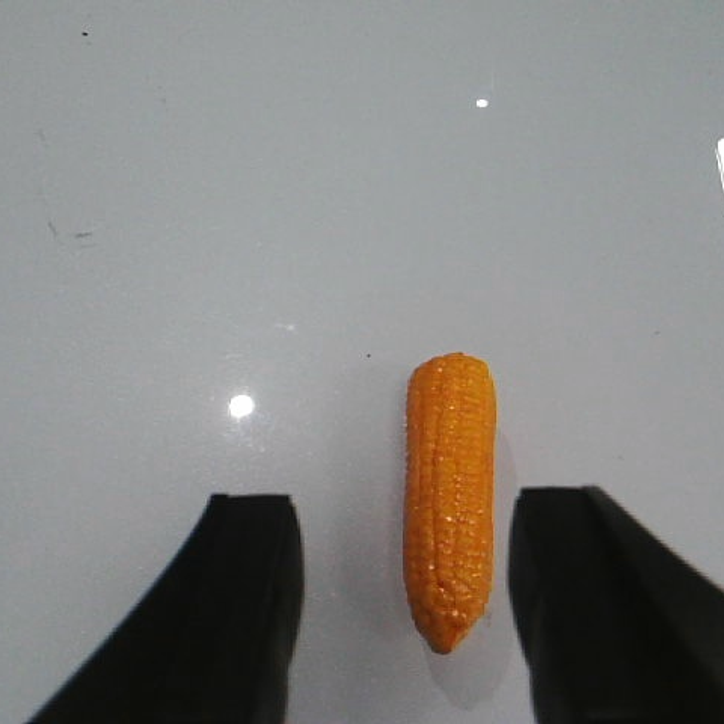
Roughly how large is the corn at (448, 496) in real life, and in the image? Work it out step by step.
Actual span ~ 13.4 cm
Edge pixels: (445, 652), (451, 355)
Apparent span = sqrt((451 - 445)**2 + (652 - 355)**2) = 297 px
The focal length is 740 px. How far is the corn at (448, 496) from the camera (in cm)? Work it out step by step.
Distance from the camera = focal length * actual span / apparent span = 740 * 13.4 / 297 = 33.4 cm
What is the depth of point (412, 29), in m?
0.588
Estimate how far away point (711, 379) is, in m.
0.398
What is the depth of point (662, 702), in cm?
7.5
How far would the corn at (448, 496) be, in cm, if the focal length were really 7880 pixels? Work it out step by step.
Distance from the camera = focal length * actual span / apparent span = 7880 * 13.4 / 297 = 355.5 cm
